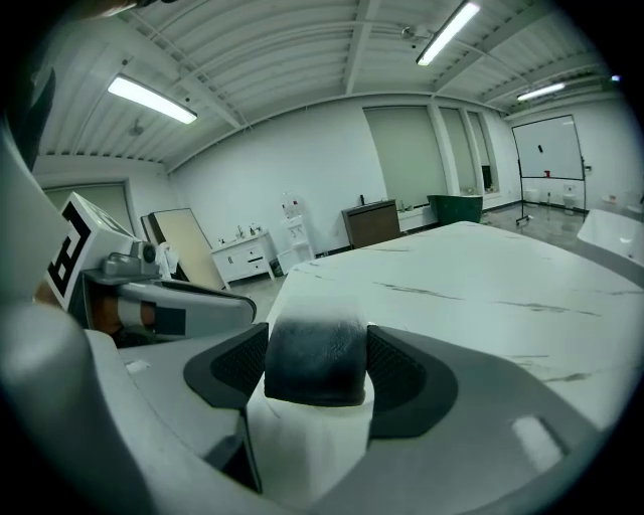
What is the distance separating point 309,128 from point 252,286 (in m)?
2.934

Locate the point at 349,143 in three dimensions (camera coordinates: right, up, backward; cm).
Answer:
(51.3, 189.4, -227.9)

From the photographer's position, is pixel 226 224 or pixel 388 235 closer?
pixel 388 235

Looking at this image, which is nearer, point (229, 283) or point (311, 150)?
point (311, 150)

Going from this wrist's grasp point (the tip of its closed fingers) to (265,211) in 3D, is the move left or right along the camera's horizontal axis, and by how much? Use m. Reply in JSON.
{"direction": "left", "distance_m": 1.001}

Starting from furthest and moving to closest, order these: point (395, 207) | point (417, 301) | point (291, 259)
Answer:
point (291, 259)
point (395, 207)
point (417, 301)

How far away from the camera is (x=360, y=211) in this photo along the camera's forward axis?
2141mm

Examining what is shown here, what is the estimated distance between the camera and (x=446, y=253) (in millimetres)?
308

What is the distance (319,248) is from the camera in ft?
9.310

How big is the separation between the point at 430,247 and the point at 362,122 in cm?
295.3

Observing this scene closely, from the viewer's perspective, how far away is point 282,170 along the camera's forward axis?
7.997 ft

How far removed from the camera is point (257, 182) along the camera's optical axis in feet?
8.195

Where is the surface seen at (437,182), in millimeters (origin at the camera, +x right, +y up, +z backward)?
(2476, 1482, -2580)

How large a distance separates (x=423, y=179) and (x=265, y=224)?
3.275m

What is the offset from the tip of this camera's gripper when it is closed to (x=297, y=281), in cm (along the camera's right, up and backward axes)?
(-5.6, -2.6, -30.6)

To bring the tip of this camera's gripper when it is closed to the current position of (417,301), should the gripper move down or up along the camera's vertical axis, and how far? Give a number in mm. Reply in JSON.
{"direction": "down", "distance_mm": 26}

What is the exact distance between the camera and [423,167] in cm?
250.3

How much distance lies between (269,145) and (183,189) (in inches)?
84.06

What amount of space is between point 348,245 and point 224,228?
247.4 cm

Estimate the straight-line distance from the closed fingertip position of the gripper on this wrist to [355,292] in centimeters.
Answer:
20.4

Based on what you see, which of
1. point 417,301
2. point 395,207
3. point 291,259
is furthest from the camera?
point 291,259

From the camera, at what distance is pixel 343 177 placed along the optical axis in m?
2.458

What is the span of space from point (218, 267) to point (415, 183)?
4.120 meters

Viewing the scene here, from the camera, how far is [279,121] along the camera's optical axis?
2162 mm

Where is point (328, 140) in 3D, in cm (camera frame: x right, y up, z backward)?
(14.6, 193.6, -227.1)

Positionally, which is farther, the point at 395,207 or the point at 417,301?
the point at 395,207

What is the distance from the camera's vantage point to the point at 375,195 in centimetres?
253.3
